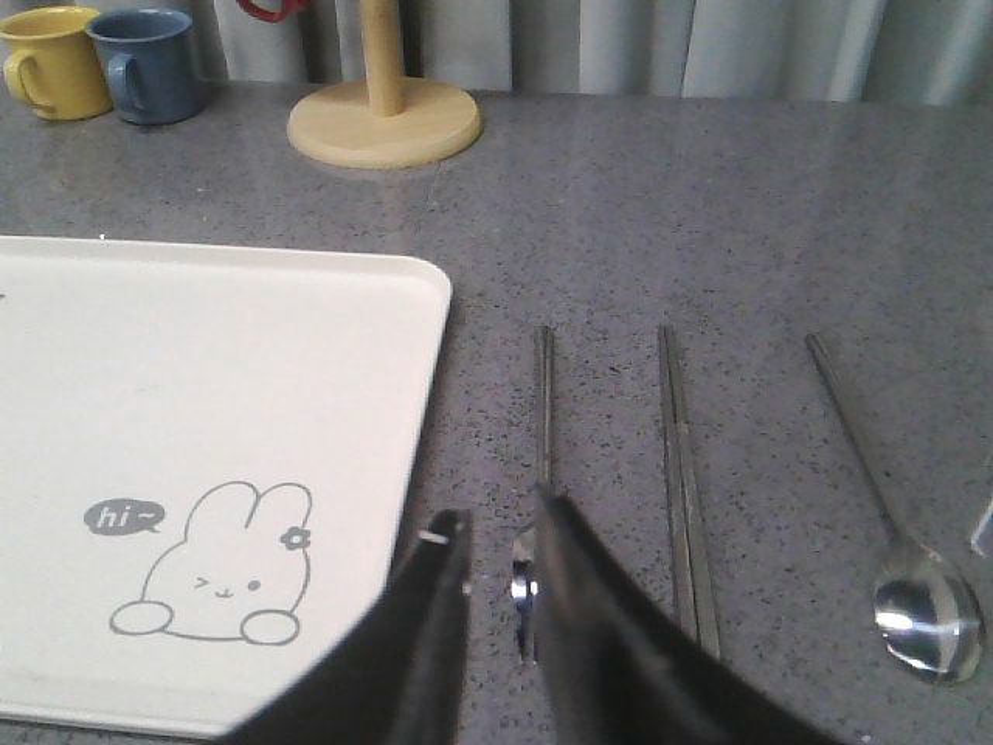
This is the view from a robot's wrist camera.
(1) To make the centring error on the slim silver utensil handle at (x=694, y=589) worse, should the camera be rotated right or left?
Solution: left
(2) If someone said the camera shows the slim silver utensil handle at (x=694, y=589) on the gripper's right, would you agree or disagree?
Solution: agree
